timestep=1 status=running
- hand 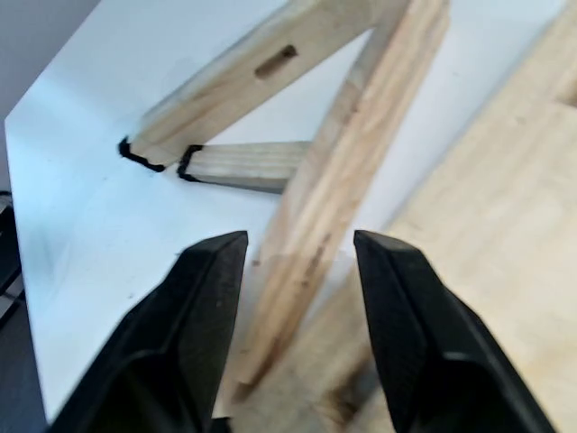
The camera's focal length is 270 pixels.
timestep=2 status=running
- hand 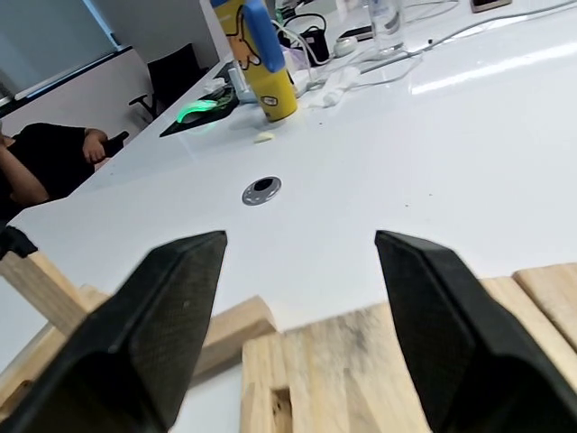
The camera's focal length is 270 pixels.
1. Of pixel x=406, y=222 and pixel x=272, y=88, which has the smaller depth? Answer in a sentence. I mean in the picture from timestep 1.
That's pixel x=406, y=222.
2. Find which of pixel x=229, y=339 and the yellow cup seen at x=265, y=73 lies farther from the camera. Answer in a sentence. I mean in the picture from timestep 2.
The yellow cup seen at x=265, y=73 is more distant.
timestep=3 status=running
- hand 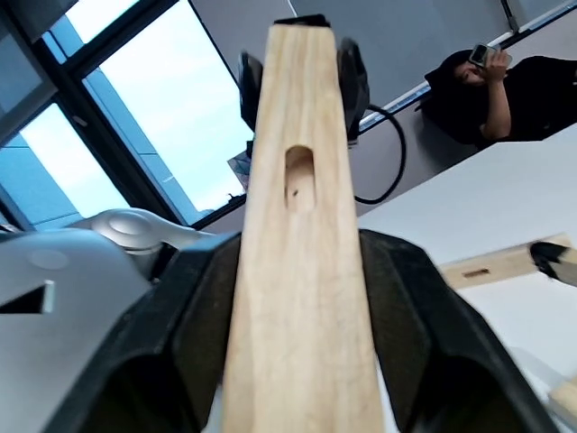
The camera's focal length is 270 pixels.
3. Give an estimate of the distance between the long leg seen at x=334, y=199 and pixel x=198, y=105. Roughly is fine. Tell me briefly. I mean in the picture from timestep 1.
About 6 inches, straight-line.
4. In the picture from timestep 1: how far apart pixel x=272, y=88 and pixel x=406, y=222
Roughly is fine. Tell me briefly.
Straight line: 6 inches.
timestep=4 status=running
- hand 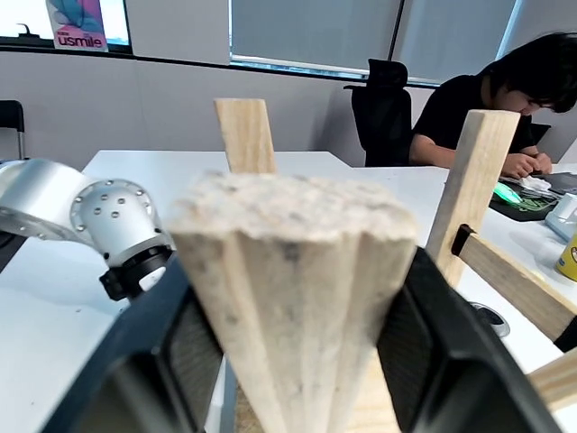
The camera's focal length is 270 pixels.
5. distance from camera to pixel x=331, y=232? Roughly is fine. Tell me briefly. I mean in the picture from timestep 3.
Maybe 4 inches.
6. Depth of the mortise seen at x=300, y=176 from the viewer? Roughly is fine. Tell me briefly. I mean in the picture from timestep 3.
Depth: 4 inches.
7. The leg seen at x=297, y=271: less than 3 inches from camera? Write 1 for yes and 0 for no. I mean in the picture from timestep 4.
1
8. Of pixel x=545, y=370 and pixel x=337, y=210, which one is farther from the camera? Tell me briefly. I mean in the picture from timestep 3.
pixel x=545, y=370
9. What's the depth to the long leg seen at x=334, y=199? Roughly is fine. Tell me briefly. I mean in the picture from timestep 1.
Roughly 5 inches.
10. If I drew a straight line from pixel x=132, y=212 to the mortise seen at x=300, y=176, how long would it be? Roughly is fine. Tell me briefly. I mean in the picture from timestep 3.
approx 10 inches
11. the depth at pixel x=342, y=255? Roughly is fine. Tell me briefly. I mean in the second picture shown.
Estimated at 10 inches.
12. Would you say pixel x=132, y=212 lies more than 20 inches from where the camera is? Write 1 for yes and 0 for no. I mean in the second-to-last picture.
0
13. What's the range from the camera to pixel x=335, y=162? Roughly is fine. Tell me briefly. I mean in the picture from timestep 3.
Somewhere near 4 inches.
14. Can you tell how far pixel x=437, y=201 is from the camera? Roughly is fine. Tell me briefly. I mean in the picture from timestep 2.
10 inches, roughly.
